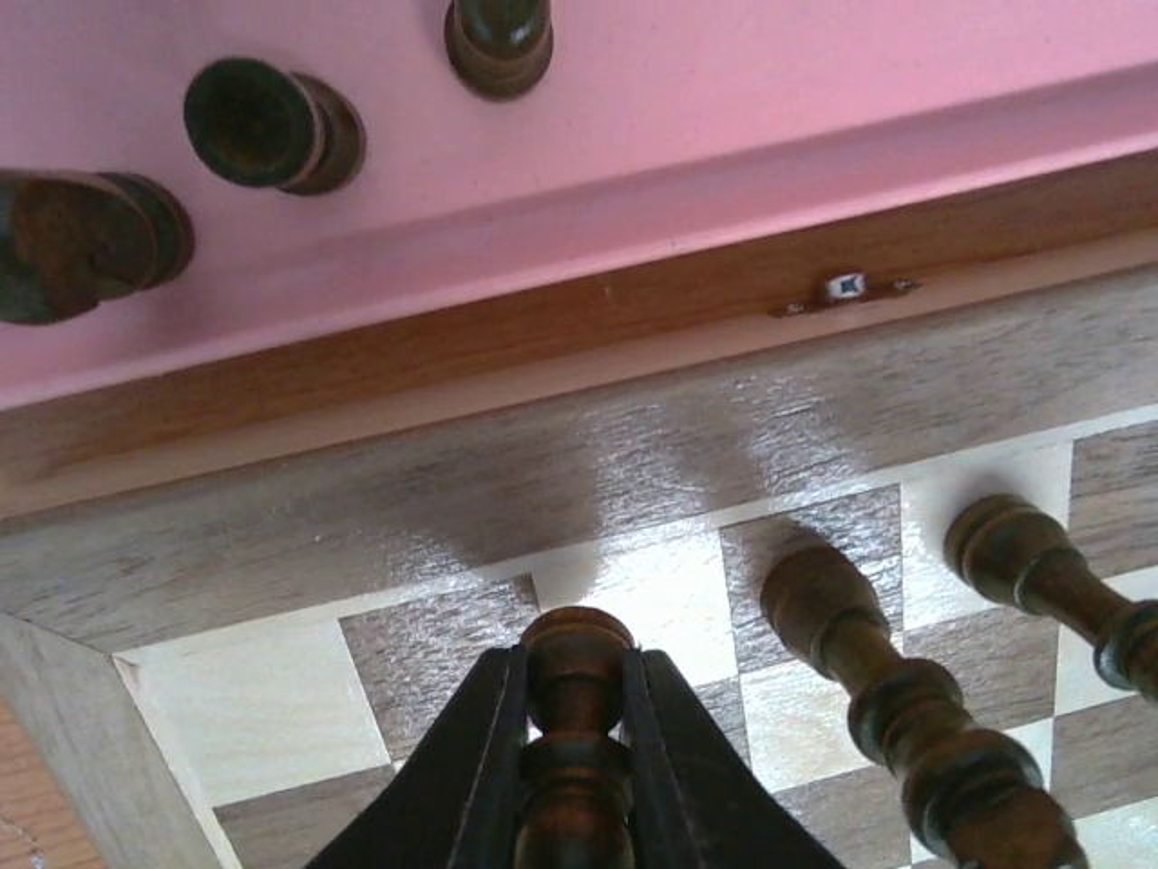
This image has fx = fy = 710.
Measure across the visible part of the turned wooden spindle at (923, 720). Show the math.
True size ≈ 1.4 cm
Edges: (871, 757), (962, 695)
Size in the image = √((962 − 871)² + (757 − 695)²) = 110 px
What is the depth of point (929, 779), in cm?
7.7
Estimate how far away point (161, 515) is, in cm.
9.9
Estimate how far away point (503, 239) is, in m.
0.11
